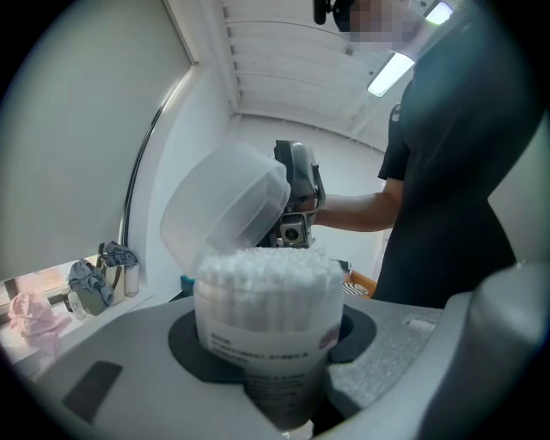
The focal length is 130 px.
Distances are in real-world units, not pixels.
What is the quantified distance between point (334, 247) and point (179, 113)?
2446 mm

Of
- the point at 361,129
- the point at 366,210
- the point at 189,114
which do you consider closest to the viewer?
the point at 366,210

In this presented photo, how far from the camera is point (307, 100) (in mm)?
1521

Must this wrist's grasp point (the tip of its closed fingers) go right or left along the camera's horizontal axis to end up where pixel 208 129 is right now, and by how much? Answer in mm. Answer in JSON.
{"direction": "left", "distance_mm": 792}

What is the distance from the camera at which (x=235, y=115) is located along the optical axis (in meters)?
1.789

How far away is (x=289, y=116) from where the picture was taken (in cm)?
177.8

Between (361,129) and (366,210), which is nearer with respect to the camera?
(366,210)

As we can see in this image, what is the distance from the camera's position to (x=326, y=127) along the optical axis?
1813 mm

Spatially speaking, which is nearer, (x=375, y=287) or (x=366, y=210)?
(x=366, y=210)

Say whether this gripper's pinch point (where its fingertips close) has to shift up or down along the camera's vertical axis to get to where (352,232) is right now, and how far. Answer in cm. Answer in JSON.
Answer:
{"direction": "down", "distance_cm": 15.7}

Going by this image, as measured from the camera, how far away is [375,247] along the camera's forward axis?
1879 millimetres

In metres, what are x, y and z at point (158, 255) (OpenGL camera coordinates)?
(-0.982, -0.312, -0.871)

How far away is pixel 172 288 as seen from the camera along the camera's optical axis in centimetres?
105.6

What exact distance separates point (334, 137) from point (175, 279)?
3047 millimetres

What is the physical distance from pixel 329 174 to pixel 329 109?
1071 millimetres

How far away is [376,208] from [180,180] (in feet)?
4.646

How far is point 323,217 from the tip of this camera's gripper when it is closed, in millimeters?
197

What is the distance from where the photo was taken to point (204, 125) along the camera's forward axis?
1168 mm

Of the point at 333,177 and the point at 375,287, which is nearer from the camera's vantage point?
the point at 375,287

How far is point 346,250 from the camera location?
186.0cm

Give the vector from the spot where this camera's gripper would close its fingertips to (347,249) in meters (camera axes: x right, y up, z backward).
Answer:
(1.163, -0.429, -1.751)

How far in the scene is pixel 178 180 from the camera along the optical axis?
1.020 metres

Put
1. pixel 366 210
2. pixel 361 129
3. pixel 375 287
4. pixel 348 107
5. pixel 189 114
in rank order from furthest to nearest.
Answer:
1. pixel 361 129
2. pixel 348 107
3. pixel 375 287
4. pixel 189 114
5. pixel 366 210

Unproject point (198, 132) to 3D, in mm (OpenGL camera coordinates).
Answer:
(-802, 922, -1113)

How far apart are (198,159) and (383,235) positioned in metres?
2.999

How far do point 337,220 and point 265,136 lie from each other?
2.068m

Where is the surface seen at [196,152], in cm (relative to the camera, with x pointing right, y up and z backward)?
(-83.4, 72.3, -119.1)
